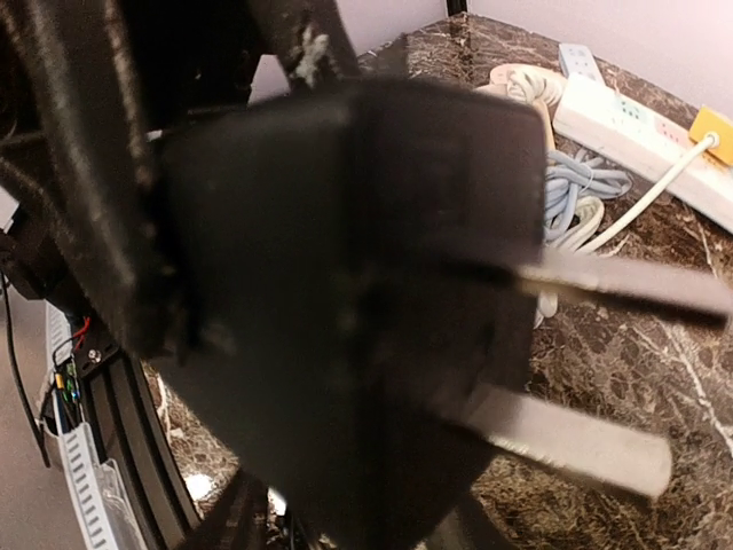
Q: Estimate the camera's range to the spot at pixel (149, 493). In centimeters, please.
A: 25.2 cm
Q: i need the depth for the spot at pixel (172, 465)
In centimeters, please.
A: 26.2 cm
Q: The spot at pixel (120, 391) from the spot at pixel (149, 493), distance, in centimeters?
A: 10.3 cm
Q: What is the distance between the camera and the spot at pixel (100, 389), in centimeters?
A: 31.7 cm
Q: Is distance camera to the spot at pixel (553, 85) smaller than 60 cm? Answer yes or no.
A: Yes
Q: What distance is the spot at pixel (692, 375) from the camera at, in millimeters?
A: 208 mm
